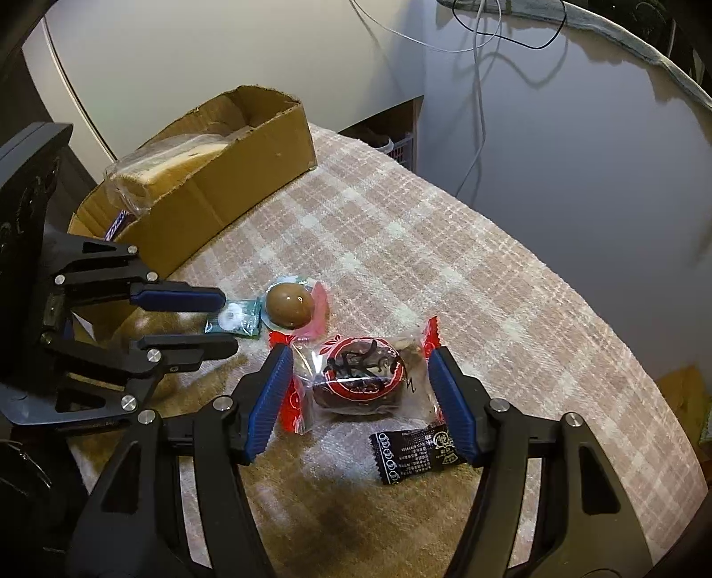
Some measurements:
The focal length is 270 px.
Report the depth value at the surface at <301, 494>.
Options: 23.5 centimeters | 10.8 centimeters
10.8 centimeters

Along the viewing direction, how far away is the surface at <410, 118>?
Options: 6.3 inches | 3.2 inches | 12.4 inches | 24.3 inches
24.3 inches

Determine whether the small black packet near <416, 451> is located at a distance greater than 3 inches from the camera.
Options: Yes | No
Yes

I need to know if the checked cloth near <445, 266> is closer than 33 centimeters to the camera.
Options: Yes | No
Yes

